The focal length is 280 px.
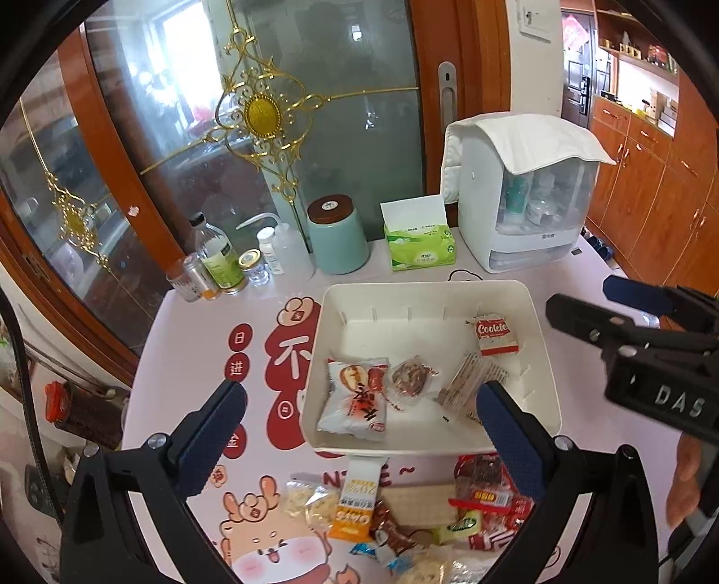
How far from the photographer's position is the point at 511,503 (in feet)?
0.761

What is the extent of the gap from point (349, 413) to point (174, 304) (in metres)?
0.531

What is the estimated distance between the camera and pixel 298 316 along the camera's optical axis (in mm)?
497

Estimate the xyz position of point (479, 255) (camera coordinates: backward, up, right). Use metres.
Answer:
(-0.470, 0.090, 0.224)

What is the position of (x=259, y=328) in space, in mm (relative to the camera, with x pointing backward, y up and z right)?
(-493, -43, -182)

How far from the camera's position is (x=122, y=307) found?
2.340 ft

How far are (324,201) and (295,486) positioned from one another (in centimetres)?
46.8

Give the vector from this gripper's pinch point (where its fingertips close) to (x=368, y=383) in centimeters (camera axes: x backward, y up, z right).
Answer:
(-22.5, -6.9, 1.4)

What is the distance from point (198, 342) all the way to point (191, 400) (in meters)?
0.128

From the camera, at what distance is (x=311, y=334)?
1.536 ft

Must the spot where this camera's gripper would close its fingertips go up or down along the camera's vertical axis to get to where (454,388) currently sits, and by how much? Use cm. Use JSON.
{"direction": "down", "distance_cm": 7.3}

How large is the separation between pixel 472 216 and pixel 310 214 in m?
0.292

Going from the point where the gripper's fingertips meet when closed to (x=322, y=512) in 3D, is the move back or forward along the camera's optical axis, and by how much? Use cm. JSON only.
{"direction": "forward", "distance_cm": 12.3}

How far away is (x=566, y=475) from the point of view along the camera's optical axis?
4.7 cm

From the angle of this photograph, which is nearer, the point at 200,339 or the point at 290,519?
the point at 290,519

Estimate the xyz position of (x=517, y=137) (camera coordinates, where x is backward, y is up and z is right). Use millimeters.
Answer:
(-285, 233, 221)

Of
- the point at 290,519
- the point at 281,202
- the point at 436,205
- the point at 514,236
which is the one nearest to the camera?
the point at 290,519

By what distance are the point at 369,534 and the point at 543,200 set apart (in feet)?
1.807

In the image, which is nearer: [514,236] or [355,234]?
[514,236]

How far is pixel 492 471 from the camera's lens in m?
0.265

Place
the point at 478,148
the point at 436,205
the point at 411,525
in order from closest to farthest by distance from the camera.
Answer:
the point at 411,525
the point at 478,148
the point at 436,205

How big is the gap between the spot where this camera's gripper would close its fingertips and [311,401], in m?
0.214

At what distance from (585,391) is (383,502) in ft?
1.138

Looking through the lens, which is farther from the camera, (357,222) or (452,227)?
(452,227)

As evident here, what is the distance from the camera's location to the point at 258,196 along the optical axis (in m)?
0.507

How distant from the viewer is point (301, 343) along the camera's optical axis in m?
0.458

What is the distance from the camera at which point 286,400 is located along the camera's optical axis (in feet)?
1.301
